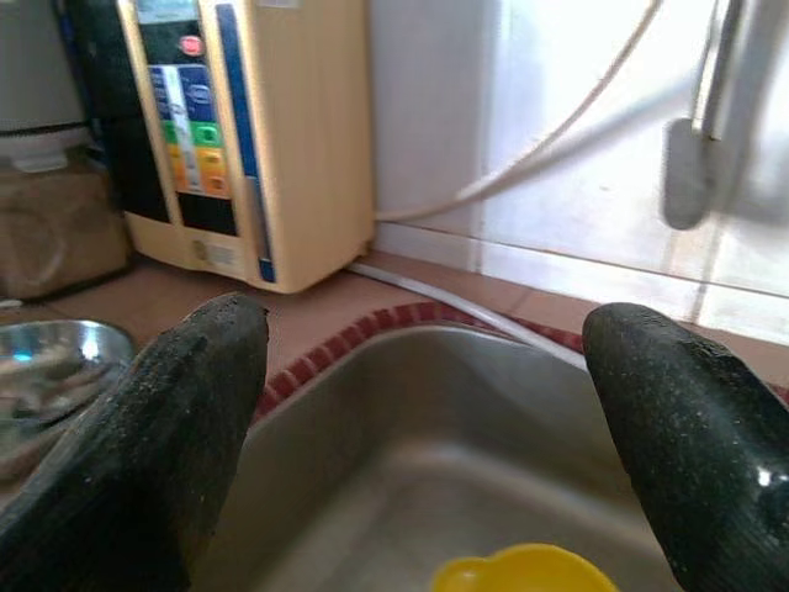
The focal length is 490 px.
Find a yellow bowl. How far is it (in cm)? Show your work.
Pixel: (524, 567)
Endpoints: (441, 567), (596, 567)
Apparent size = 596 - 441 = 155 px
Actual size ~ 10.2 cm
Distance from the camera = focal length * actual size / apparent size = 490 * 10.2 / 155 = 32.2 cm
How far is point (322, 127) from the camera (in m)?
0.406
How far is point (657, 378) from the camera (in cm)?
7.2
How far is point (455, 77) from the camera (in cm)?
43.7
